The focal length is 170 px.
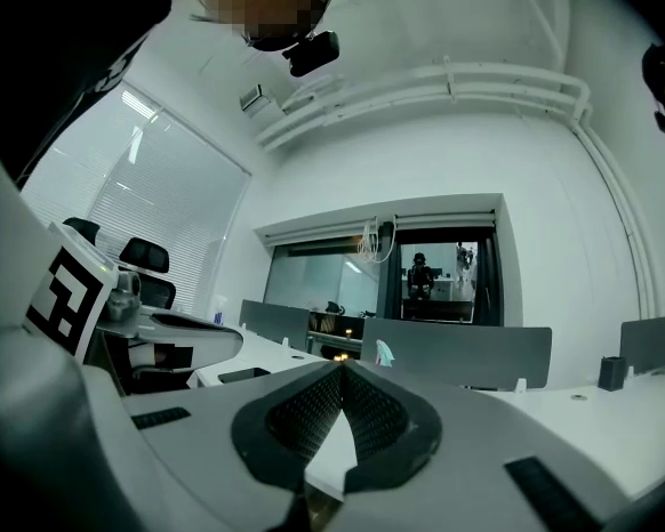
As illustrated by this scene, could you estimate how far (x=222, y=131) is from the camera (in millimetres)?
1417

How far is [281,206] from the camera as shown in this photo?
5.541 ft

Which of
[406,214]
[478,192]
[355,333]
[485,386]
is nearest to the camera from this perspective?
[485,386]

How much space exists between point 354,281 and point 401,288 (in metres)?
0.449

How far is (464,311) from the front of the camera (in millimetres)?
1107

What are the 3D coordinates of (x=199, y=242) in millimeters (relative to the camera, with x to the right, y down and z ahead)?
(-1213, -225, 1375)

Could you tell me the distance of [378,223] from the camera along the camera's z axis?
4.300ft

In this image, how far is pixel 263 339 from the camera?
1093 mm

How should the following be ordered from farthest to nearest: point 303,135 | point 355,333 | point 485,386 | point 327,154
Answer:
point 303,135 → point 327,154 → point 355,333 → point 485,386

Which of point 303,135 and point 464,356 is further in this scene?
point 303,135

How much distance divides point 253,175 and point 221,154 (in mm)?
417

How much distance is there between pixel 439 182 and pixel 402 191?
0.819ft

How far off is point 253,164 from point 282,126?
0.545 metres

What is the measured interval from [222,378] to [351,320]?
3.911 ft

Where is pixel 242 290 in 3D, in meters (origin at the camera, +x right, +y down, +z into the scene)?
(-0.955, 0.252, 1.725)

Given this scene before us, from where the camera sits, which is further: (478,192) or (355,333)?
(355,333)

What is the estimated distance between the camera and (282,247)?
2.114 meters

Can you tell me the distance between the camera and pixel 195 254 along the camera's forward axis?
135.2cm

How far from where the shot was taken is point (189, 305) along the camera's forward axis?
1279 millimetres

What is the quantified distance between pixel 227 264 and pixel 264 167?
1233mm

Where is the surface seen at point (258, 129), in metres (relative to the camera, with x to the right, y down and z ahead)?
(-0.923, -1.688, 1.768)

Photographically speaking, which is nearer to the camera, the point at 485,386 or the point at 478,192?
the point at 485,386

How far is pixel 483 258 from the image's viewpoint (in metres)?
0.990
